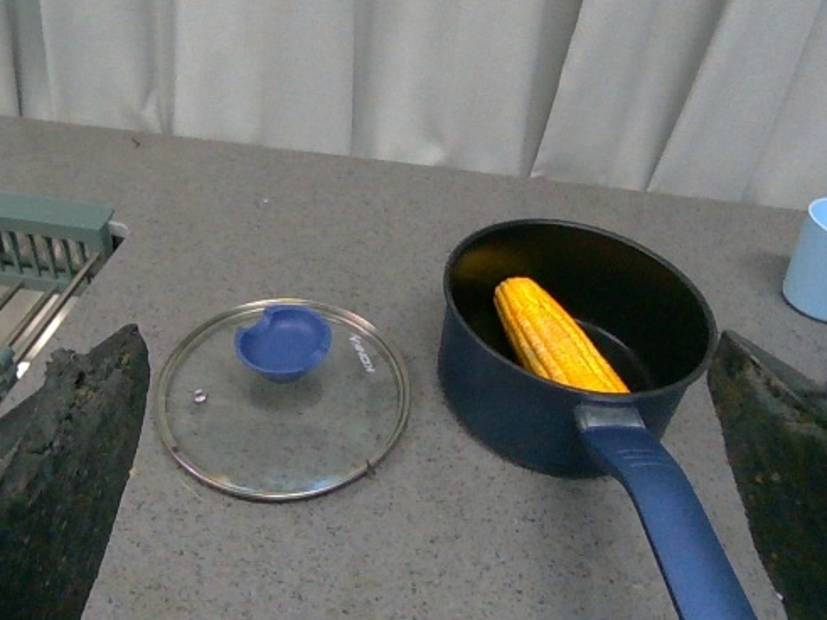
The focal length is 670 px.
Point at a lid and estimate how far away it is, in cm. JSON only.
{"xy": [263, 437], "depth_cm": 42.2}
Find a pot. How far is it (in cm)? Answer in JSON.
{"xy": [640, 310], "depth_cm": 47.8}
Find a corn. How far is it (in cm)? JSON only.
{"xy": [551, 344], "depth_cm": 42.1}
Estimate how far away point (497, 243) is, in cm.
48.6
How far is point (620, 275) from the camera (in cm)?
48.5
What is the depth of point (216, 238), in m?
0.604
